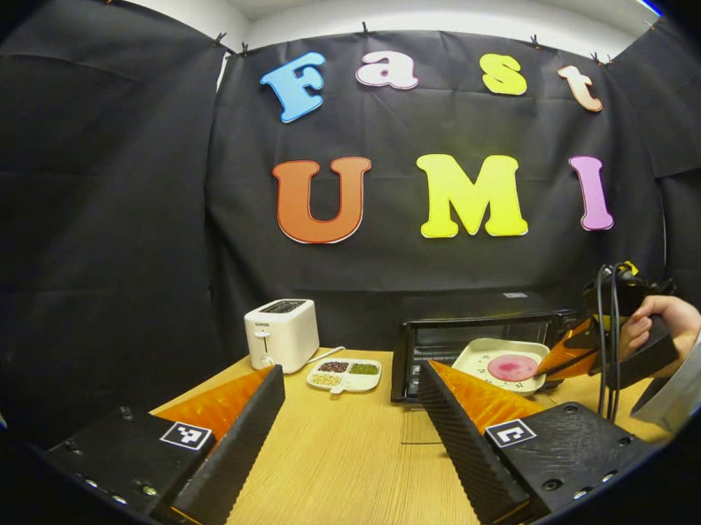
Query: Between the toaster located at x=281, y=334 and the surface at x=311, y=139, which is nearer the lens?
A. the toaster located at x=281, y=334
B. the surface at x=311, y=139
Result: A
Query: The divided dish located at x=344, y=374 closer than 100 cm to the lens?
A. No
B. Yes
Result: B
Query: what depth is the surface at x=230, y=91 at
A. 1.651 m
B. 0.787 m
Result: B
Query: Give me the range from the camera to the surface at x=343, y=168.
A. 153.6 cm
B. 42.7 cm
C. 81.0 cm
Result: C
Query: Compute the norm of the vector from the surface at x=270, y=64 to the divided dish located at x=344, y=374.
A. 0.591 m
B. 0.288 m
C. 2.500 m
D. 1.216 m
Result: D
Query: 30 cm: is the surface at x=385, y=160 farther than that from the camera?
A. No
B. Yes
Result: B
